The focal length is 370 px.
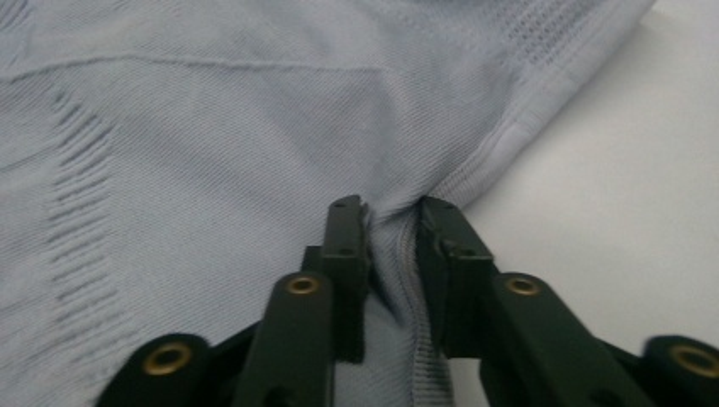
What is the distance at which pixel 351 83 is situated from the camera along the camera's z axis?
14.8 cm

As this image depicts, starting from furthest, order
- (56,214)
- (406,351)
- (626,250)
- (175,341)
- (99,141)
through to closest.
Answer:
1. (99,141)
2. (56,214)
3. (626,250)
4. (406,351)
5. (175,341)

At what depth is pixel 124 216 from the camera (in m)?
0.14

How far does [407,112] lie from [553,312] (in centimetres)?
8.1

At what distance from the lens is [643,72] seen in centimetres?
14.8

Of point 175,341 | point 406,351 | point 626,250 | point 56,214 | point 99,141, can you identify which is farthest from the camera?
point 99,141

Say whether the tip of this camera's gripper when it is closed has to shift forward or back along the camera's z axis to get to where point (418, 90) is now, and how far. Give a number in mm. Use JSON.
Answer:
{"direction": "forward", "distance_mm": 21}

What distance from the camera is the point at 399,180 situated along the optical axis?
0.11 meters

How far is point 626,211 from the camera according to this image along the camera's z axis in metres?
0.12

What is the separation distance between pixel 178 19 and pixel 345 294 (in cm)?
17.5

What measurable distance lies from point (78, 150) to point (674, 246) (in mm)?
229

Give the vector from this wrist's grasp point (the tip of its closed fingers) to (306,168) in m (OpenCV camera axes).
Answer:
(-0.028, -0.020, 0.026)

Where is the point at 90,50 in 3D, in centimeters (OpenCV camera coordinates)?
(-13.0, -7.5, 17.8)

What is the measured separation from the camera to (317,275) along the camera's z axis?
0.240ft

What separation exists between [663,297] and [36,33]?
28.8cm

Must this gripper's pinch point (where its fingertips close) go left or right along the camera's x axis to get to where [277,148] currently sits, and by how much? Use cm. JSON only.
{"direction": "left", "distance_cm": 4.1}

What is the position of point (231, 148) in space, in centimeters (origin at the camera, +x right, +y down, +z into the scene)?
(-5.1, -2.2, 14.8)

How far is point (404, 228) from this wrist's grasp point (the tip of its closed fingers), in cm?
1.1

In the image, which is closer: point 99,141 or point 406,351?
point 406,351

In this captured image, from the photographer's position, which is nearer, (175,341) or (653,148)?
(175,341)

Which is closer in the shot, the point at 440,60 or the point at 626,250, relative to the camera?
the point at 626,250

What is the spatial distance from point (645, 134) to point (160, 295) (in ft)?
0.58

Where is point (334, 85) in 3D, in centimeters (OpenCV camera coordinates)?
(-1.0, -4.9, 15.2)

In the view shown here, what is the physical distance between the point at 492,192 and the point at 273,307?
0.07 metres

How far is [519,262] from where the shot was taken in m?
0.11

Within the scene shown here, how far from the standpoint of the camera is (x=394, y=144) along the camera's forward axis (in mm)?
119

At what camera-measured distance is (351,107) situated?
144mm
